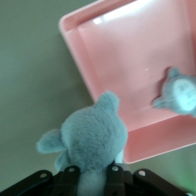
[request] depth from camera for the grey plush toy seen at 92,141
Give it in cm. No need to be exact. Tell me briefly.
[reply] 12 cm or so.
[request] farther from camera: pixel 14,164 than pixel 122,70? (Y/N)
[reply] Y
[request] Tell me the distance from the camera to pixel 103,185. Give it in cm. No need to be exact. Answer in a sentence.
[reply] Pixel 103,185 sits about 10 cm away.
[request] What is the distance between the camera and pixel 97,50? Give it in cm. No need to be exact. Answer in a sentence.
[reply] It's roughly 35 cm from the lens.
[request] For this image, determine the depth of pixel 88,158. Give it in cm. No need to be exact. Tell me briefly.
[reply] Close to 11 cm.
[request] So how much further back is pixel 116,14 than pixel 100,141, then? Give it in cm. No need to be exact. Tell me briefly.
[reply] Around 19 cm deeper.
[request] From pixel 97,50, how far is the grey plush toy seen at 92,141? Give it in cm. No need to be exact. Tell me briefly.
[reply] Straight line: 26 cm.
[request] Determine the distance from pixel 14,164 to pixel 88,158. Give it in cm. No need to be exact. Tell me briefly.
[reply] roughly 49 cm
